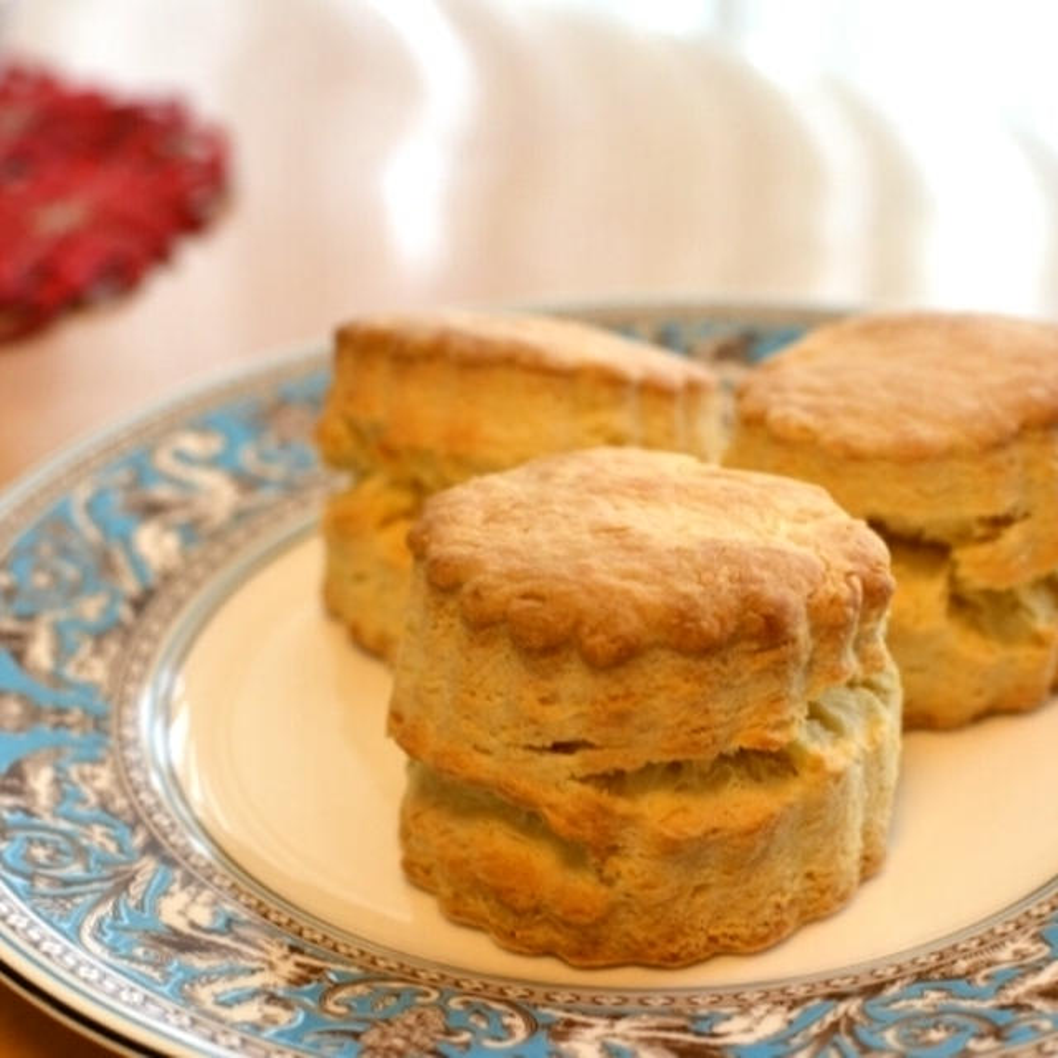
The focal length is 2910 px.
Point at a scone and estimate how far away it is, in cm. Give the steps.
Location: (642, 706)
Edges: (597, 448), (691, 959)
Span in the image = sqrt((691 - 597)**2 + (959 - 448)**2) = 520 px
Real span ~ 6.4 cm
Depth = focal length * real span / span in the image = 2910 * 6.4 / 520 = 35.8 cm
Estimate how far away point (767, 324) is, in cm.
50.4
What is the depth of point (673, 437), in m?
0.426
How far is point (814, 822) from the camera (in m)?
0.363
